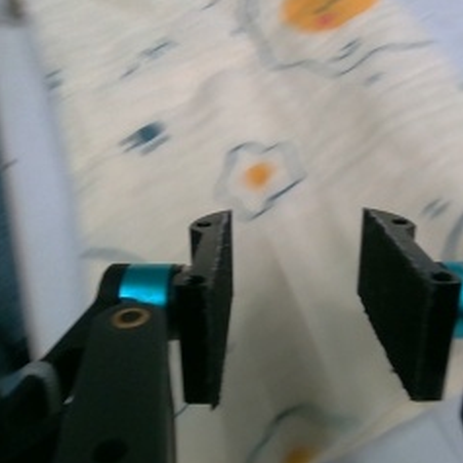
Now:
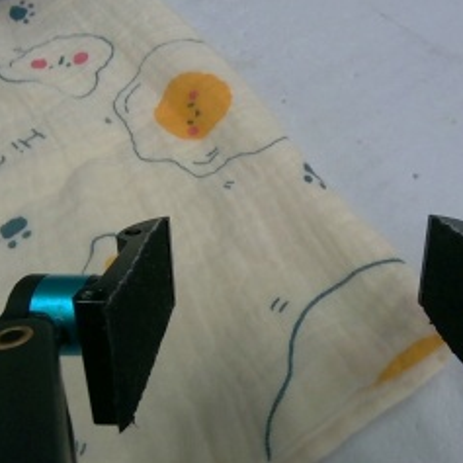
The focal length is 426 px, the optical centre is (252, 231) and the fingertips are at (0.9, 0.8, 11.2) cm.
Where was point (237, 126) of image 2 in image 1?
[384, 15]
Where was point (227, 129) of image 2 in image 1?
[372, 19]
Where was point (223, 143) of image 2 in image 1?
[367, 37]
